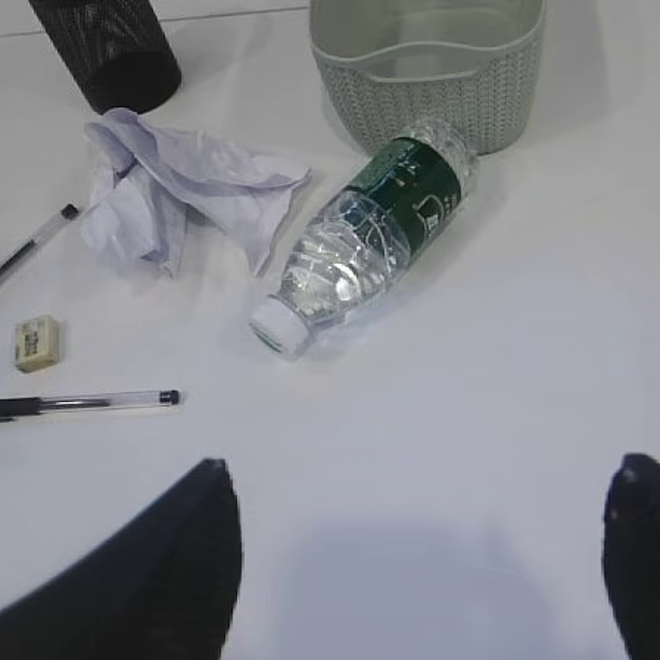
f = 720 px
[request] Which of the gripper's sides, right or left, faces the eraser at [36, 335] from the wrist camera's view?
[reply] Left
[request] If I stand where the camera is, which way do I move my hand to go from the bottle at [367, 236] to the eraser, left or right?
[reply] Left
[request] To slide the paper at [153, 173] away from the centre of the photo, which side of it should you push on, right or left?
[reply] Right
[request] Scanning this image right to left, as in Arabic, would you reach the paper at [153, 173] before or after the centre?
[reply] After
